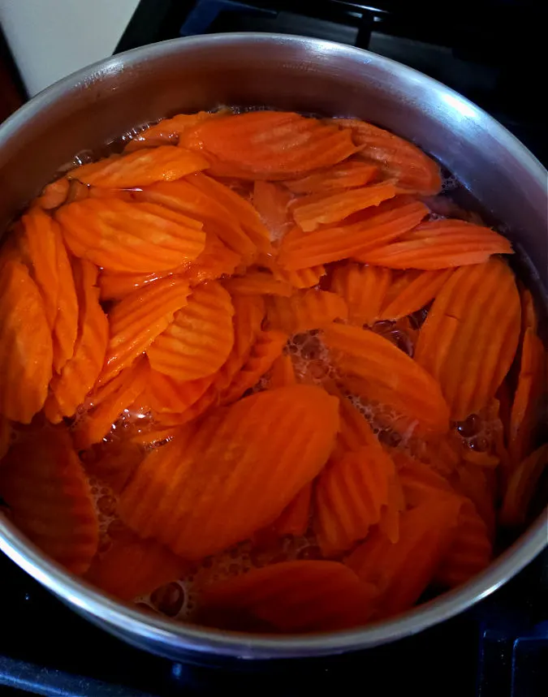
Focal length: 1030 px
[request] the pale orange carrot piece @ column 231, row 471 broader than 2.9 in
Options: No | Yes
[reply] No
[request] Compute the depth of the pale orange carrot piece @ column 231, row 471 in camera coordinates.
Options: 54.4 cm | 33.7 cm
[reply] 33.7 cm
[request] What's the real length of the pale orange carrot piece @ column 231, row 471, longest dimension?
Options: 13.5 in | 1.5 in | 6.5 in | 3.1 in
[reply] 3.1 in
